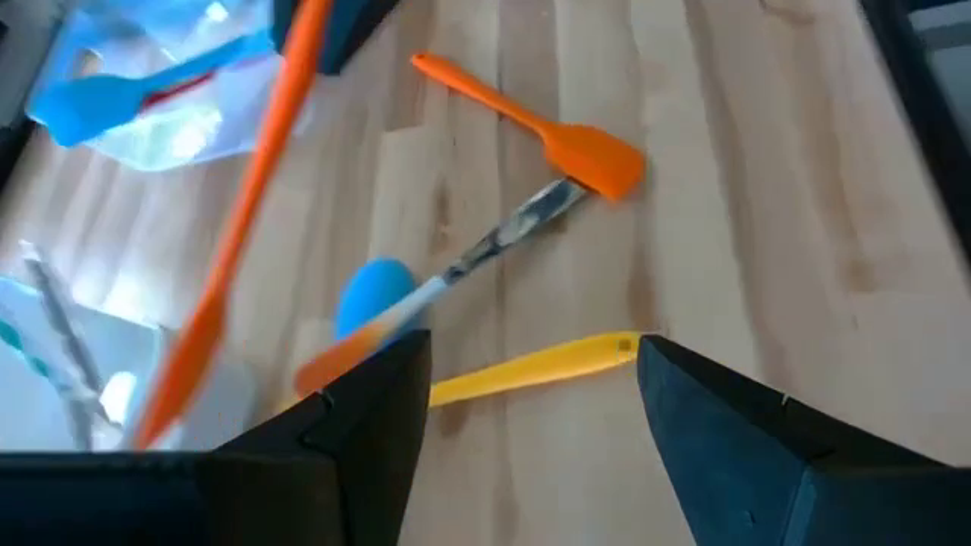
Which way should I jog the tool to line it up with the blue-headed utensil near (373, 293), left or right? left
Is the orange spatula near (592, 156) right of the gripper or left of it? right
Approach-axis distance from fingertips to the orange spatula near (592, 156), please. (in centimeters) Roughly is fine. about 21 centimetres
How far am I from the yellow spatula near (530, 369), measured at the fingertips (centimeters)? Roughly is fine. about 15 centimetres
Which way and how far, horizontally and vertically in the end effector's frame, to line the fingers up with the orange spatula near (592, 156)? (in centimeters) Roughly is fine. right: 5 centimetres, up: 2 centimetres
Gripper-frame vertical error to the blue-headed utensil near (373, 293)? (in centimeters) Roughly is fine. down: 6 centimetres
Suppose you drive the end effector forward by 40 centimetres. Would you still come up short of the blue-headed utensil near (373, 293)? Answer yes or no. no
